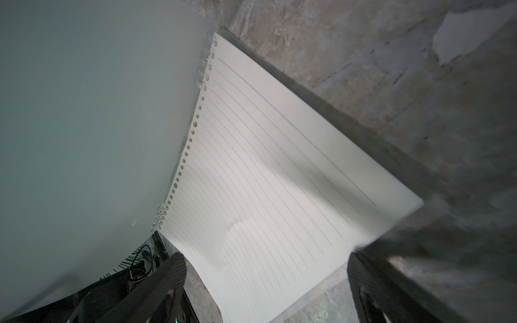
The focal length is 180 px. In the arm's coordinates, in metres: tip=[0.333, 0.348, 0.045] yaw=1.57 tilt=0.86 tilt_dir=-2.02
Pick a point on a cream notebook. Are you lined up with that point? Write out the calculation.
Cream notebook: at (280, 196)
Spot straight below the gripper: (300, 237)
Offset right in the picture ≈ -0.014 m
Offset up in the picture ≈ 0.023 m
Picture right, in the arm's axes = (cos(yaw), sin(yaw)) = (cos(1.57), sin(1.57)) = (0.001, 1.000)
Picture up, in the arm's axes = (-sin(yaw), cos(yaw)) = (-1.000, 0.001)
Move = offset right × picture right + offset up × picture up = -0.014 × (0.001, 1.000) + 0.023 × (-1.000, 0.001) = (-0.023, -0.014) m
New position = tip + move = (0.333, 0.348) + (-0.023, -0.014) = (0.310, 0.334) m
Length of the move = √((-0.023)² + (-0.014)²) = 0.027 m
Lined up (within 0.02 m)? 0.027 ≥ 0.02, so no
